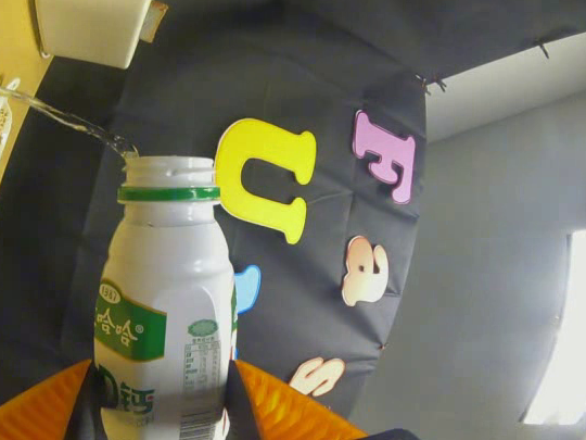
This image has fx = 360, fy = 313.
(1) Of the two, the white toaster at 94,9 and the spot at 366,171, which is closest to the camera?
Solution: the white toaster at 94,9
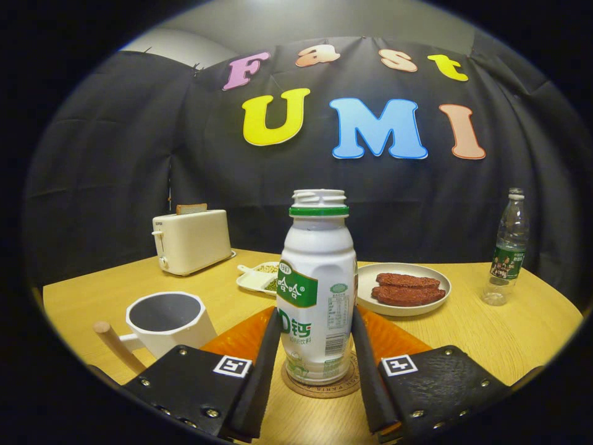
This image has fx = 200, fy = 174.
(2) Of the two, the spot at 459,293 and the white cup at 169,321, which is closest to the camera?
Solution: the white cup at 169,321
